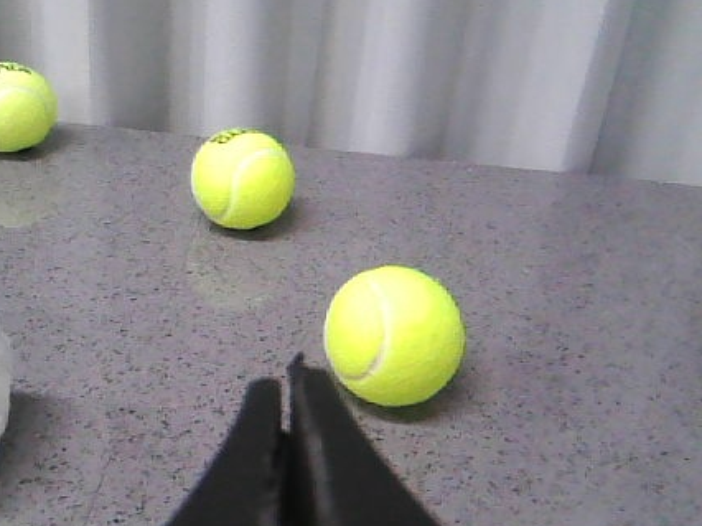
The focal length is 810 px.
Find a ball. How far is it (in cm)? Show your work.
Pixel: (393, 330)
Opposite edges: (393, 266), (393, 406)
Apparent span = 406 - 266 = 140 px
Real span ~ 6.6 cm
Distance = focal length * real span / apparent span = 810 * 6.6 / 140 = 38.2 cm
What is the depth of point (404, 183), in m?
0.636
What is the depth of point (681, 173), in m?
0.688
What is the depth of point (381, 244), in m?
0.546
